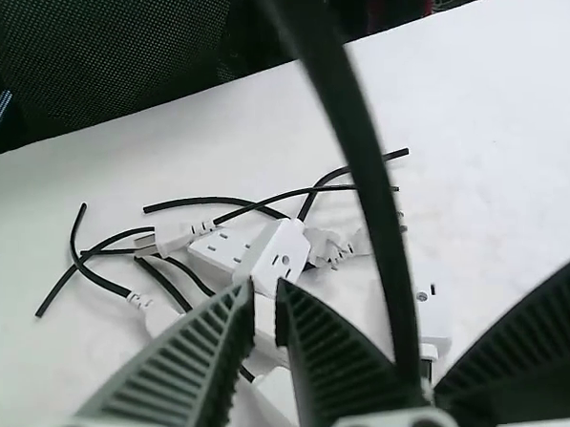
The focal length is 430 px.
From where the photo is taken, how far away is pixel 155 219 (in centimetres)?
29.3

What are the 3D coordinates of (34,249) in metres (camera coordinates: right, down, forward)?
(-0.168, 0.024, 0.287)

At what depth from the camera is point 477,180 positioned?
11.11 inches

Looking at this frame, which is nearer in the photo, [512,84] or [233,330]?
[233,330]

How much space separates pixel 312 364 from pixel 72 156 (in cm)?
29.7

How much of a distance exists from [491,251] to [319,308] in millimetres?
170

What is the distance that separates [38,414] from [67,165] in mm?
179

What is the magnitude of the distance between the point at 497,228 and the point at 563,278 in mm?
192

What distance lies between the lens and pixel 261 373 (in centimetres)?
21.8

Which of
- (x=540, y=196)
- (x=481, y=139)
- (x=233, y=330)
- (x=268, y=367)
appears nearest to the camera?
(x=233, y=330)

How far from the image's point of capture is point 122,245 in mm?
283

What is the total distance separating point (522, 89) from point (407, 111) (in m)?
0.090

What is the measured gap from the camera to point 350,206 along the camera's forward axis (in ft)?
0.923

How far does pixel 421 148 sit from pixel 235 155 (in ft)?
0.429

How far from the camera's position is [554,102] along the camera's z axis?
32.3cm

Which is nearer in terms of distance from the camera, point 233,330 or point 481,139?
point 233,330

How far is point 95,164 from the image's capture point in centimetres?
32.2

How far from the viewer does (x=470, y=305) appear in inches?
9.11

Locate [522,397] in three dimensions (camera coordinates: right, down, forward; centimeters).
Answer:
(4.3, 3.3, 8.1)

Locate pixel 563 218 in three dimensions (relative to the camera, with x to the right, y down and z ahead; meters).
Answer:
(0.162, 0.003, 0.260)

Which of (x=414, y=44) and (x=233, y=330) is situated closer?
(x=233, y=330)

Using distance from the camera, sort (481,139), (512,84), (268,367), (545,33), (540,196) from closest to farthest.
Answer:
1. (268,367)
2. (540,196)
3. (481,139)
4. (512,84)
5. (545,33)

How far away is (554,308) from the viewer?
0.081 metres
